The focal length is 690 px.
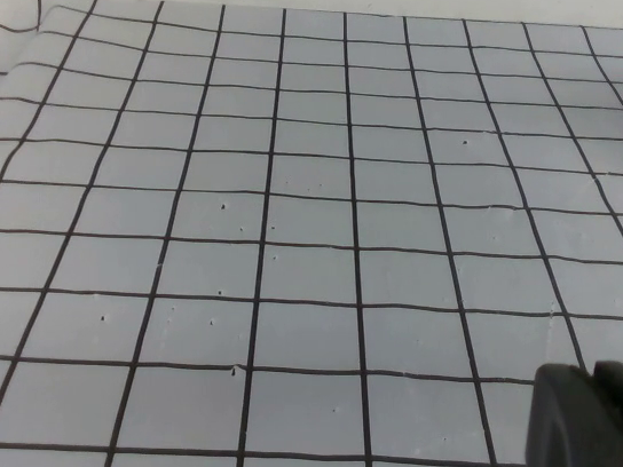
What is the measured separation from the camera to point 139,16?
56.2 centimetres

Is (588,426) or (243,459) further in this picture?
(243,459)

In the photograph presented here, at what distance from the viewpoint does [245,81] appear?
49.7cm

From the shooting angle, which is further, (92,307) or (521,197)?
(521,197)

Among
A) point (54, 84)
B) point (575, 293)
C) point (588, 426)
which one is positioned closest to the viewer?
point (588, 426)

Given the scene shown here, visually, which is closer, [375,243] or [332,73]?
[375,243]

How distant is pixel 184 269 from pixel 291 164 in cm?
11.0

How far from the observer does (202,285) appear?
0.339 meters

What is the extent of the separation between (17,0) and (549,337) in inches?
19.53

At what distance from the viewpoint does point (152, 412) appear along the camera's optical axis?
0.932ft

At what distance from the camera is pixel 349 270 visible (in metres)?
0.355

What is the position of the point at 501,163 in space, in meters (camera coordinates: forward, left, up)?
(0.440, -0.120, 0.045)

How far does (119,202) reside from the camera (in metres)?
0.383

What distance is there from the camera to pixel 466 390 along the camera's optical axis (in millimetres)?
304

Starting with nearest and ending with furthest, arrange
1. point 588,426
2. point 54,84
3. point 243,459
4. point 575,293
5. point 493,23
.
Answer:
point 588,426 → point 243,459 → point 575,293 → point 54,84 → point 493,23

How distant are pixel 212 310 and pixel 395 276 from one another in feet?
0.313

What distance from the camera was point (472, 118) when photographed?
0.479 metres

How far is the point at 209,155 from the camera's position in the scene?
1.390ft

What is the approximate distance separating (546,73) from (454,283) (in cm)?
25.8

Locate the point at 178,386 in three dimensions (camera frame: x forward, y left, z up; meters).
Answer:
(0.294, 0.057, -0.065)

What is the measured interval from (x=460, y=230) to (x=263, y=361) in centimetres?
14.4

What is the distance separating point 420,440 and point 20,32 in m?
0.454

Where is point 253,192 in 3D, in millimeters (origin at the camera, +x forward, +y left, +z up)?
(398, 33, 23)
